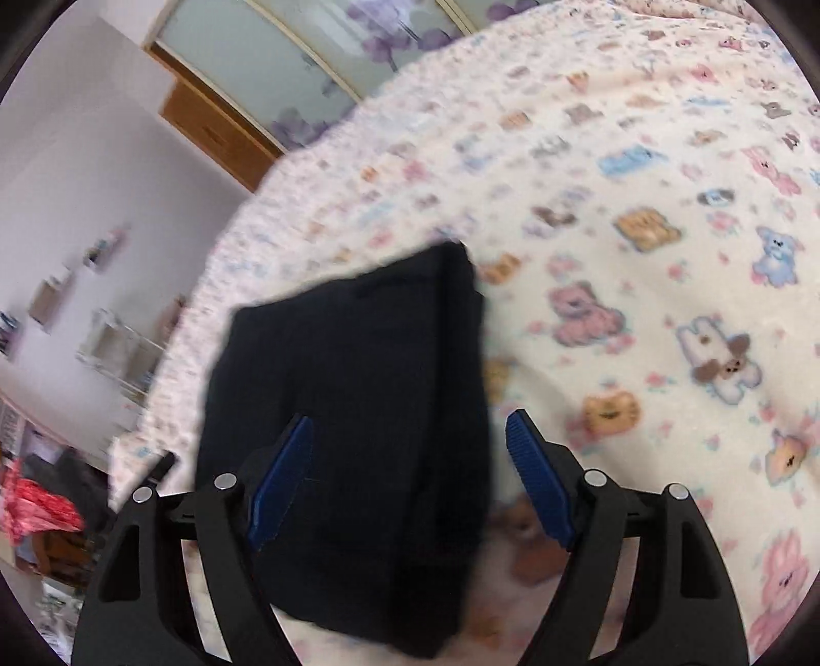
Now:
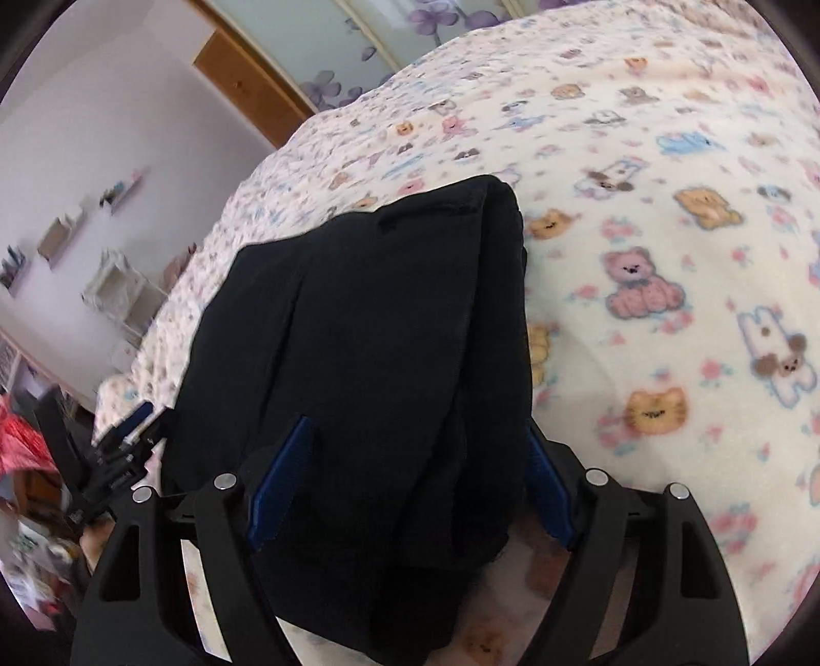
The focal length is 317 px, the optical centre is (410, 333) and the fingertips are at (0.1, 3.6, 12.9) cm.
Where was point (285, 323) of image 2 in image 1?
[283, 379]
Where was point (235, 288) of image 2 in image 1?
[236, 351]
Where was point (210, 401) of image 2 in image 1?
[222, 455]
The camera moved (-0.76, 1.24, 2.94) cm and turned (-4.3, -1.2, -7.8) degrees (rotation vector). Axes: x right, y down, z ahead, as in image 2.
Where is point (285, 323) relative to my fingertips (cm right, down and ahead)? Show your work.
In image 1: (283, 379)
Lens distortion: too large to triangulate
Estimated depth ≈ 16.8 cm
Right of the camera ≈ -7.0 cm
Down from the camera ≈ -0.6 cm
Offset = (right, down, depth) − fingertips = (-7.0, -0.6, 16.8) − (0.1, 3.6, 12.9) = (-7.1, -4.2, 3.9) cm
Between the fingers? no
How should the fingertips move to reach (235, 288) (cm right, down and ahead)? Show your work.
In image 1: (236, 351)
Lens distortion: too large to triangulate
Estimated depth ≈ 23.8 cm
Right of the camera ≈ -14.9 cm
Down from the camera ≈ -3.8 cm
Offset = (right, down, depth) − fingertips = (-14.9, -3.8, 23.8) − (0.1, 3.6, 12.9) = (-15.0, -7.4, 10.9) cm
Between the fingers? no
